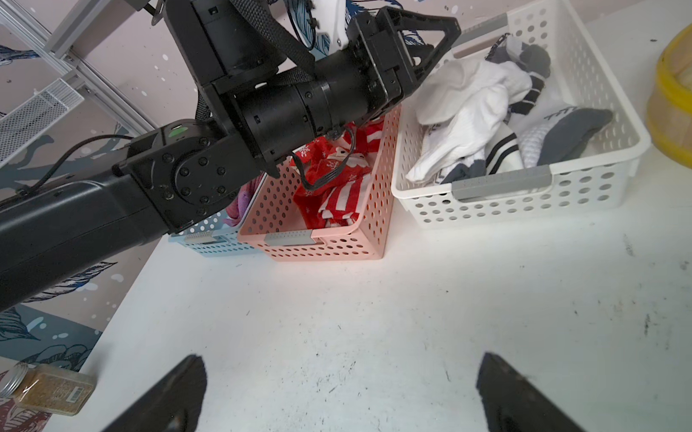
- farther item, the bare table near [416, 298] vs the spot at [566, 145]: The bare table near [416, 298]
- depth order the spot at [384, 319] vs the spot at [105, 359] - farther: The spot at [105, 359]
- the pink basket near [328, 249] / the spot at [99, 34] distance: 28.7 inches
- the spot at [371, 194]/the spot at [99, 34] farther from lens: The spot at [99, 34]
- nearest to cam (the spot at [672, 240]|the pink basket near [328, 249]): The spot at [672, 240]
